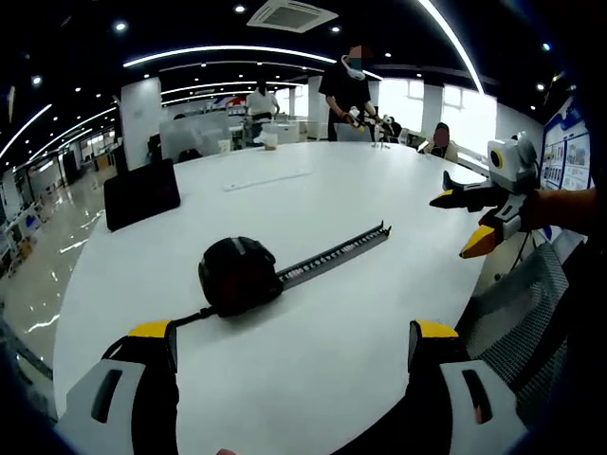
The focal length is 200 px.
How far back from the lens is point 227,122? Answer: Approximately 105.9 centimetres.
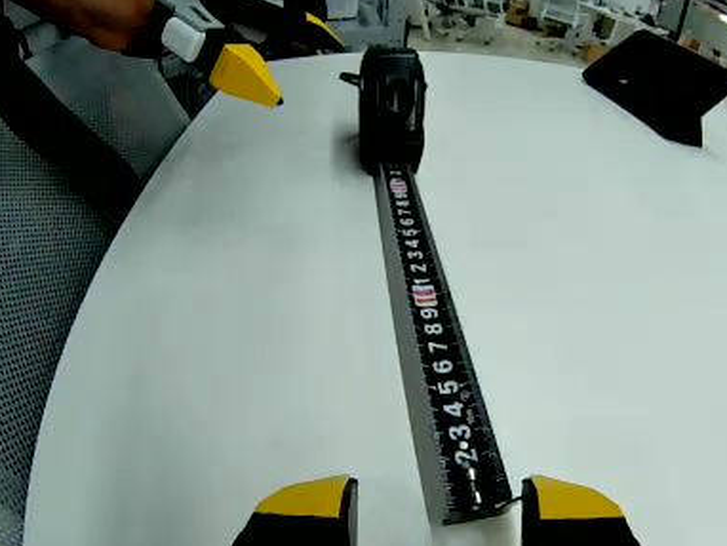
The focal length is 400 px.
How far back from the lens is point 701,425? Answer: Approximately 13.5 centimetres.
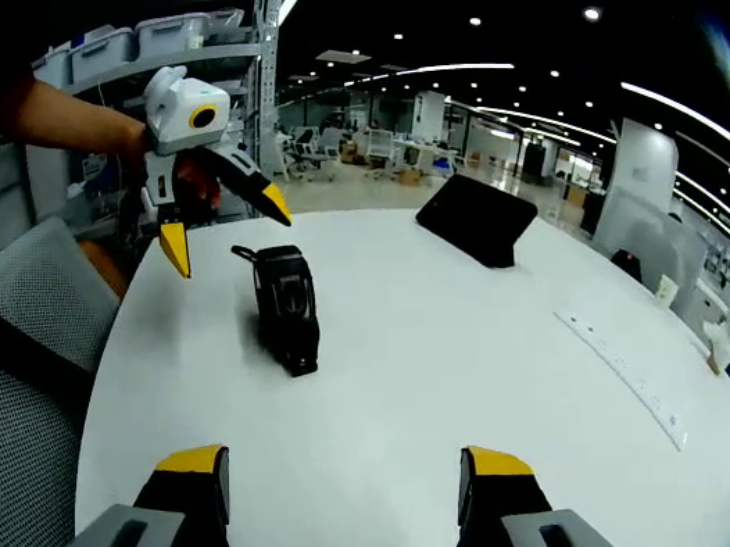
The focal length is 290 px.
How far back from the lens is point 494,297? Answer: Approximately 38.0 centimetres.
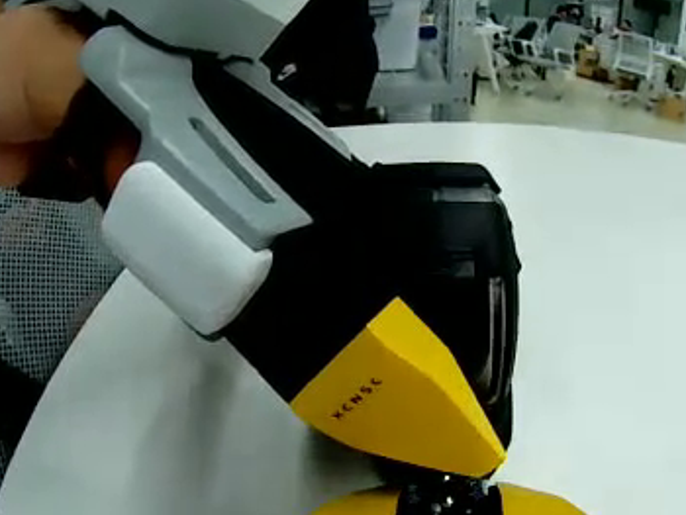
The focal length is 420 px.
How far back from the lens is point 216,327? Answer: Approximately 7.8 centimetres.
